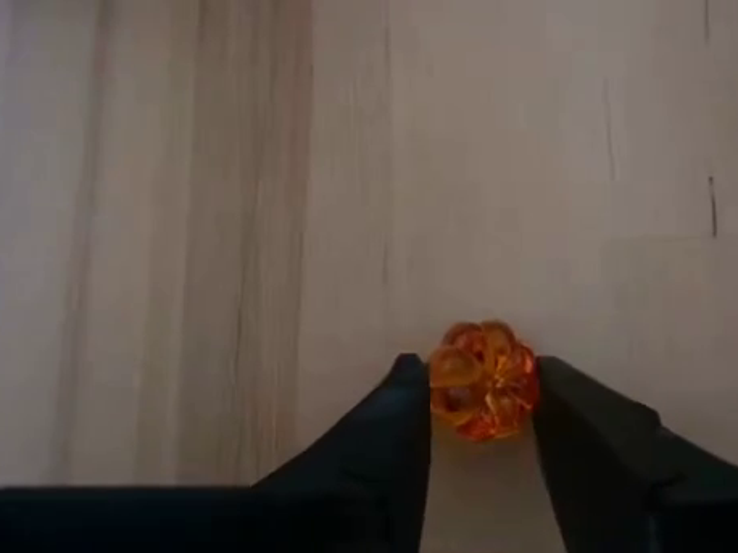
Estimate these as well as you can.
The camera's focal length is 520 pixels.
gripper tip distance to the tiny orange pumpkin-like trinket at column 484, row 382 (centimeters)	2
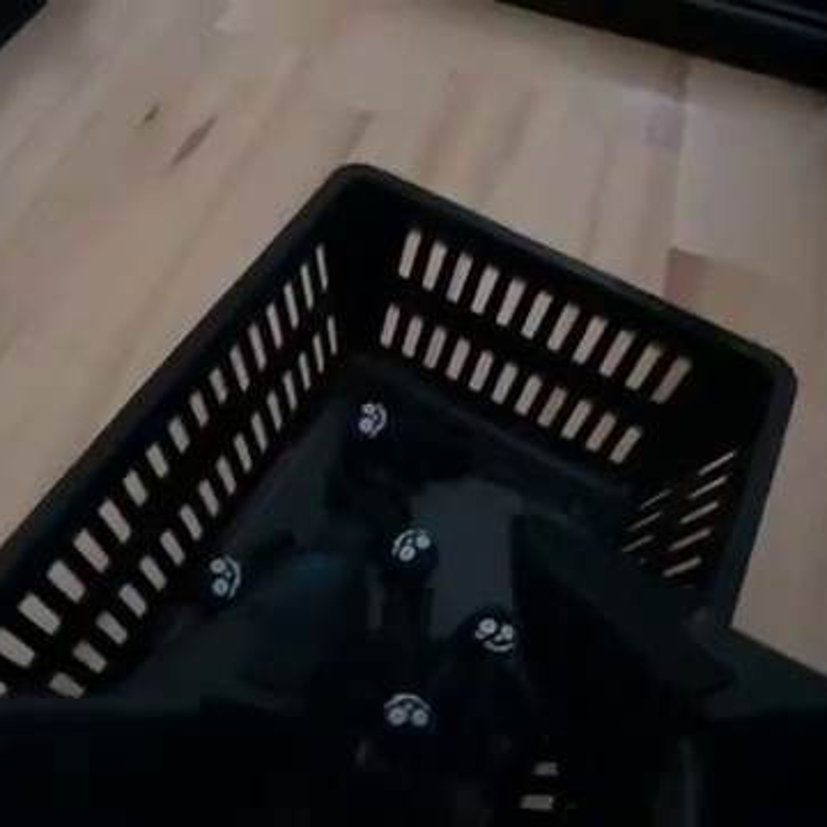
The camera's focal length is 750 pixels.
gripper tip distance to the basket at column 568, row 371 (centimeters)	8
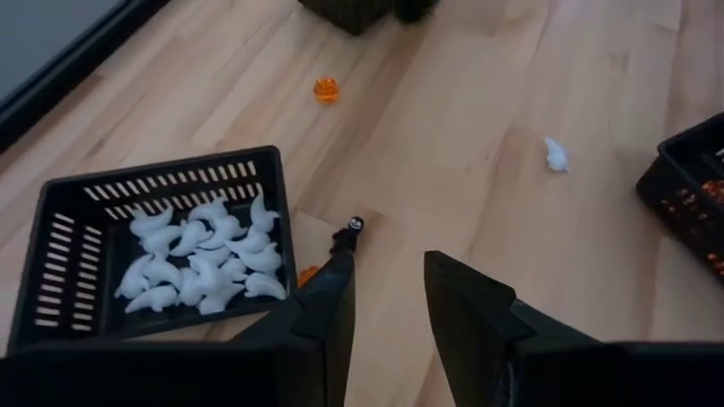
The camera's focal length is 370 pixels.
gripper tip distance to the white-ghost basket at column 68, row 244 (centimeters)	24
